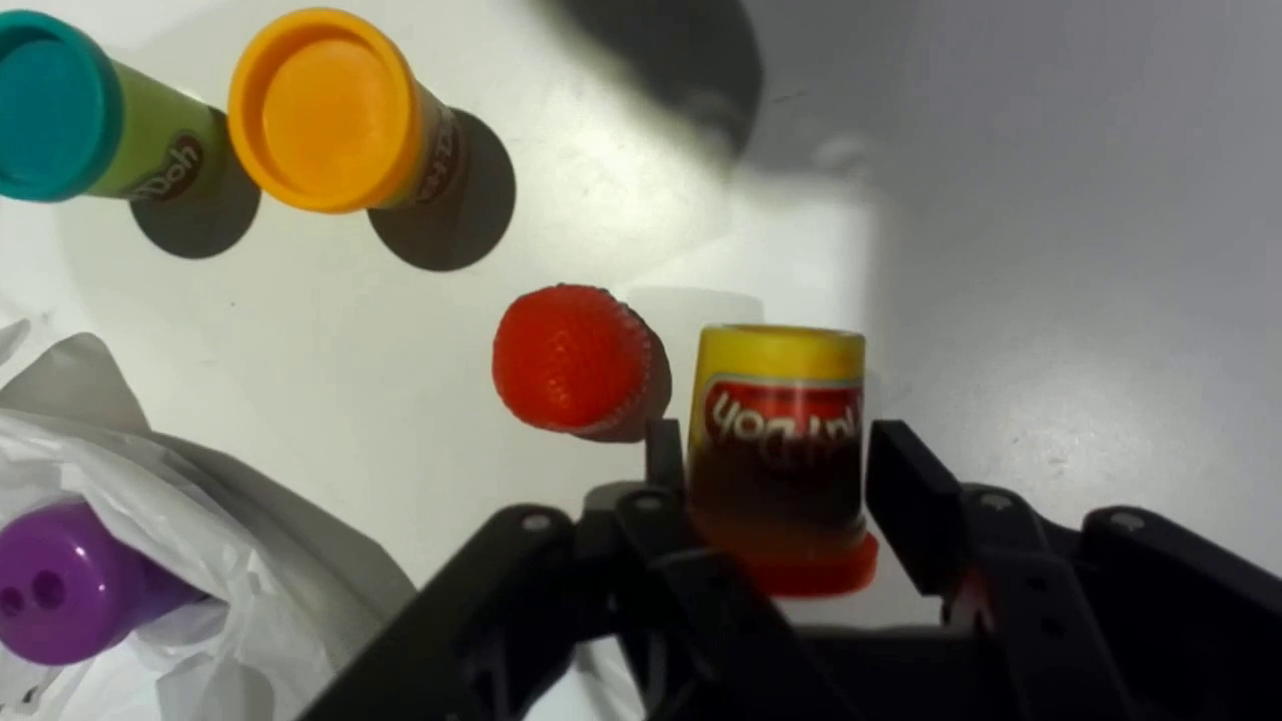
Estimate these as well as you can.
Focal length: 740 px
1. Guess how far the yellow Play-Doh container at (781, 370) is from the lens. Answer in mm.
The depth is 148 millimetres.
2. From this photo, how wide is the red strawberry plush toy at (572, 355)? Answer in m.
Best guess: 0.043 metres.
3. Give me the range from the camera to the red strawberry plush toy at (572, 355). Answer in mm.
Approximately 188 millimetres.
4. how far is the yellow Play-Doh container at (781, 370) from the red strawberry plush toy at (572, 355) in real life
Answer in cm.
~6.1 centimetres
